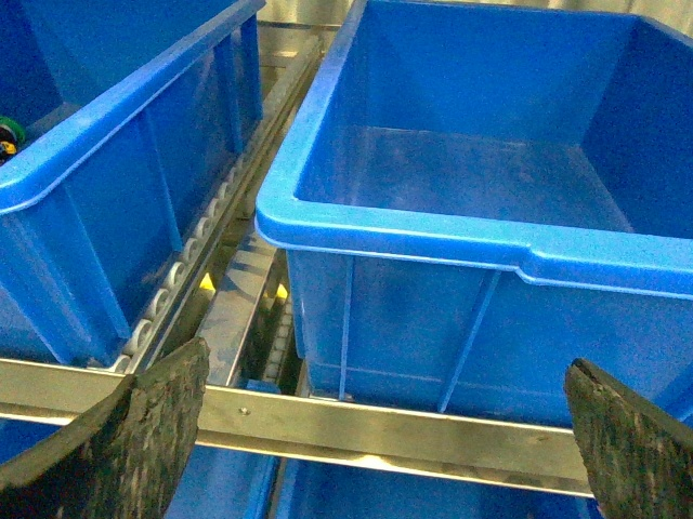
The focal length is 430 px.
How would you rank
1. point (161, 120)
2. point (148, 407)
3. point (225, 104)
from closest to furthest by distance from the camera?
point (148, 407) → point (161, 120) → point (225, 104)

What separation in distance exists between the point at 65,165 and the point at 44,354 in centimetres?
16.0

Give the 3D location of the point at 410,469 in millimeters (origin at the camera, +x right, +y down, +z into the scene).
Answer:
(45, 136, 286)

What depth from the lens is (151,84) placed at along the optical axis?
29.3 centimetres

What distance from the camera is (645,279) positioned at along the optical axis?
16.6 centimetres

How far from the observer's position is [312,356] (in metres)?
0.277

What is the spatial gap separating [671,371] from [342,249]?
185 mm

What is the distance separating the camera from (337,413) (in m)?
0.271

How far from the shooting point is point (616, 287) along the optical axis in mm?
170

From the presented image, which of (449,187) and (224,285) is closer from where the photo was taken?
(224,285)

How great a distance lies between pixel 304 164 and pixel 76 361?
22.7 centimetres

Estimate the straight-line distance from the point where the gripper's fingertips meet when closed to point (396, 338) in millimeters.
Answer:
146

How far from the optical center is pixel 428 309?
0.218 metres

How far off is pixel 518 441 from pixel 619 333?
10.4 cm

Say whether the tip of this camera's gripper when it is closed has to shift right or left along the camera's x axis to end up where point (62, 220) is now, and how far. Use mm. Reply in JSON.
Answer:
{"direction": "left", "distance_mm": 163}

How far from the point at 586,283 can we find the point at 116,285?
0.294 m

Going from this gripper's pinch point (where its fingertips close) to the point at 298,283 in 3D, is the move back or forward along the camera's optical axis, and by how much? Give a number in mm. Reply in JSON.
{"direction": "forward", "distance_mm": 119}

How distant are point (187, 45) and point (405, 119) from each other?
343 millimetres

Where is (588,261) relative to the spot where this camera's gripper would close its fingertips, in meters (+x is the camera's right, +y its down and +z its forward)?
(0.085, -0.023, 0.063)

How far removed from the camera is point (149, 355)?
12.51 inches

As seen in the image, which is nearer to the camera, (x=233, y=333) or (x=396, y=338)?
(x=396, y=338)

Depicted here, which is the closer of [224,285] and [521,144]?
[224,285]

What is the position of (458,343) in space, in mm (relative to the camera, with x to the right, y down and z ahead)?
(63, 43, 237)

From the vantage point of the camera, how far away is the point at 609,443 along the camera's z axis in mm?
88

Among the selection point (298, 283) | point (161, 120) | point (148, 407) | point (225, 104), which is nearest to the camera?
point (148, 407)

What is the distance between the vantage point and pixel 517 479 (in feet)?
0.943

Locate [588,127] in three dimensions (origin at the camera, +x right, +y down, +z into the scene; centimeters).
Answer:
(33.3, -18.9, 58.4)
